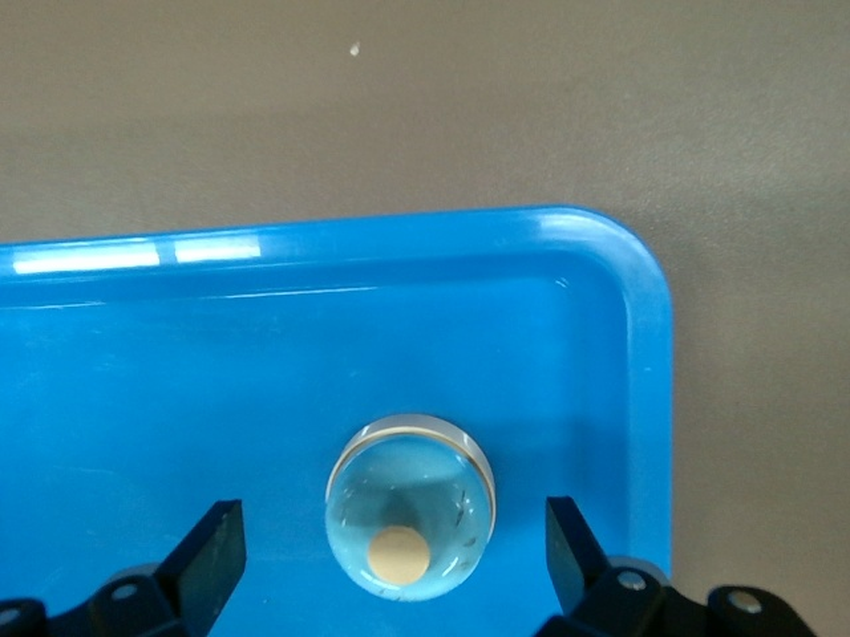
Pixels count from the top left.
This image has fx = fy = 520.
[request] Which half of a mirrored copy of this photo contains the part of the blue tray at (266,385), left or right?
[reply] right
[request] Is the part of the blue tray at (266,385) lost if only the left half of the frame is kept?
[reply] no
